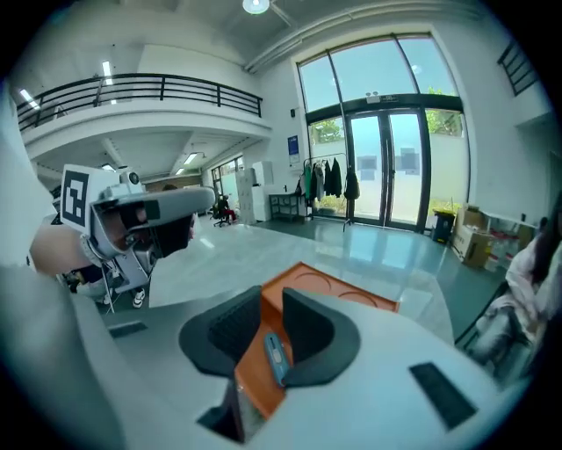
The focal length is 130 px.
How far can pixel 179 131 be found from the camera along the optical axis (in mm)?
2180

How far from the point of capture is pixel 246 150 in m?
3.96

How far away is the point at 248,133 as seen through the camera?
2681 millimetres

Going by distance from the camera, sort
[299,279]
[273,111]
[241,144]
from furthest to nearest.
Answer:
[241,144], [273,111], [299,279]

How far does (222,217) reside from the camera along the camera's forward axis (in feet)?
14.98

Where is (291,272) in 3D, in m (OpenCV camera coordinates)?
(0.043, 0.113, 0.297)

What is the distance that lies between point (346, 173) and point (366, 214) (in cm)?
97.8

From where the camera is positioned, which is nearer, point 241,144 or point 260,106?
point 260,106

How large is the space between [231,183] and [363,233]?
4834 mm

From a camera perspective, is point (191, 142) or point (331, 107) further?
point (191, 142)

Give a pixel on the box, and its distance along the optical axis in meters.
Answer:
(339,293), 0.224 meters

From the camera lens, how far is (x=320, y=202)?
320.4cm

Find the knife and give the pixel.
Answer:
(275, 357)

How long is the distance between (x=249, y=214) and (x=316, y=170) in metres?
2.40

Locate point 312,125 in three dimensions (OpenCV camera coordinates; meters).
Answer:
(0.905, -2.315, 2.612)

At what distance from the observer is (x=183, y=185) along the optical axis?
5532mm

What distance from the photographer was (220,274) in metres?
0.43

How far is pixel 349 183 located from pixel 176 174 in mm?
6876

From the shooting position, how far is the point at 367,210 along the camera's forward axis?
2492mm
